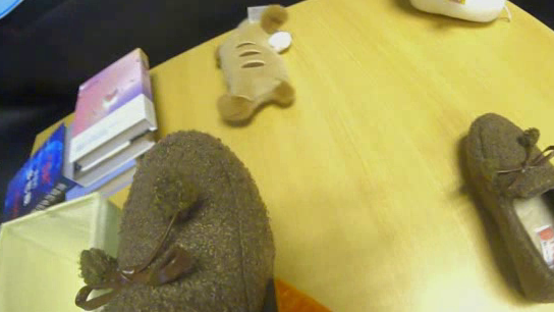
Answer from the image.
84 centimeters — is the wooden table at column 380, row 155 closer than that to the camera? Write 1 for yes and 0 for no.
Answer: 1
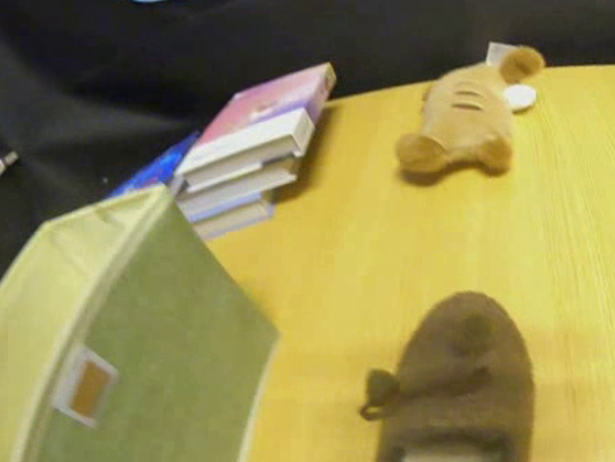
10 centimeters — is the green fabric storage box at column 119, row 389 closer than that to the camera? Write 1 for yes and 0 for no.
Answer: 0
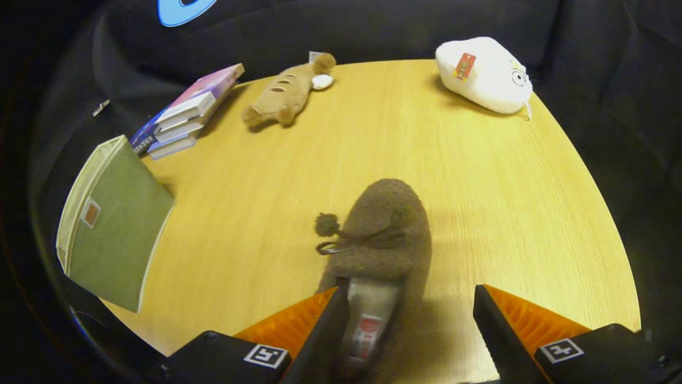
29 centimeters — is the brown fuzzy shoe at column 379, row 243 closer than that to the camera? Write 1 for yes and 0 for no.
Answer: 1
